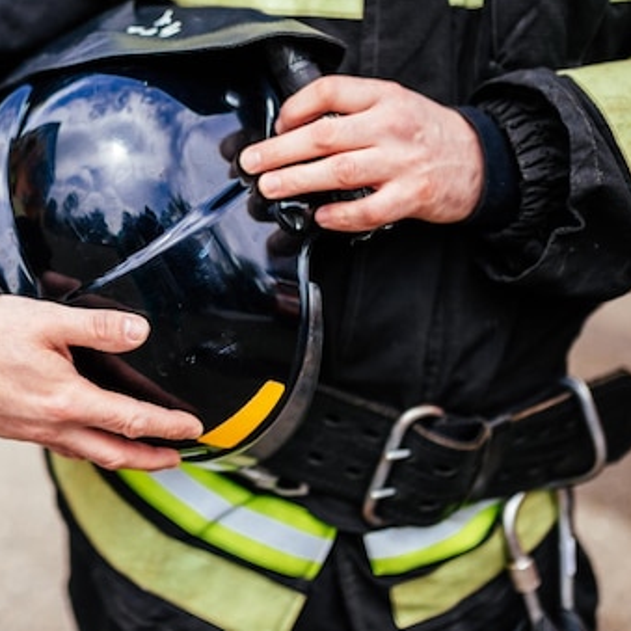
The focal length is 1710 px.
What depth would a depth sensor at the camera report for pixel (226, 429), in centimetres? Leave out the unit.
105.1

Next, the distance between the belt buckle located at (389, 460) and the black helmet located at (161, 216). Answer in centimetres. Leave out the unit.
22.6

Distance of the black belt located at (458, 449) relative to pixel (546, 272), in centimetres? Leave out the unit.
13.6

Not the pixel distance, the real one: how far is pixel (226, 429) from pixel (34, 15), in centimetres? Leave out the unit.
30.0

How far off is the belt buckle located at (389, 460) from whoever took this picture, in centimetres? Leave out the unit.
110.2

